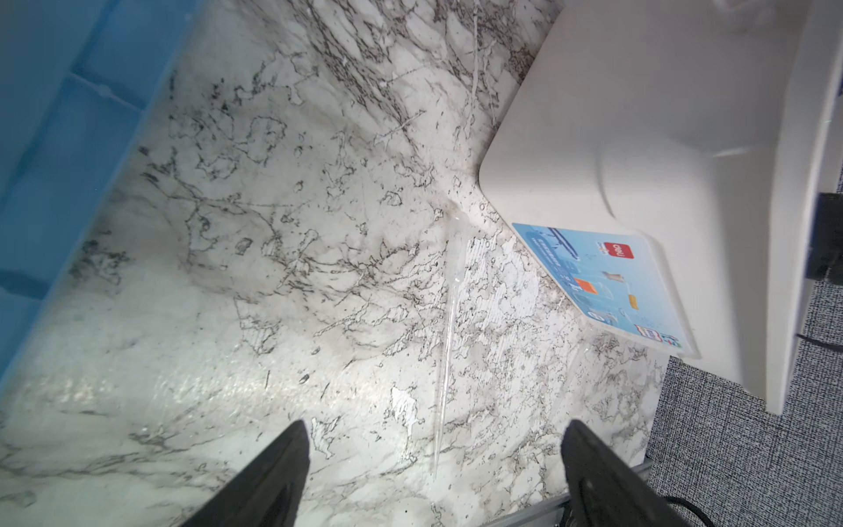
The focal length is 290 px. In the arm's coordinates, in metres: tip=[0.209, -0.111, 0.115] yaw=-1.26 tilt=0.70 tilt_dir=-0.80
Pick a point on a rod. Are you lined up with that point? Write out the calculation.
Rod: at (448, 319)
Where the gripper would land if lowered vertically: (321, 332)
Gap right in the image ≈ 0.098 m
Gap up in the image ≈ -0.012 m (as if seen from straight overhead; perspective puts the point's pixel above the landing spot)
Image right, in the arm's axes = (cos(yaw), sin(yaw)) = (cos(-1.26), sin(-1.26)) = (0.306, -0.952)
Image up, in the arm's axes = (-sin(yaw), cos(yaw)) = (0.952, 0.306)
Move = gap right × image right + gap up × image up = 0.098 × (0.306, -0.952) + (-0.012) × (0.952, 0.306) = (0.019, -0.097) m
Target = tip + move = (0.209, -0.111) + (0.019, -0.097) = (0.228, -0.208) m
Length of the move = √(0.019² + (-0.097)²) = 0.099 m
Lined up (within 0.02 m)? 0.099 ≥ 0.02, so no
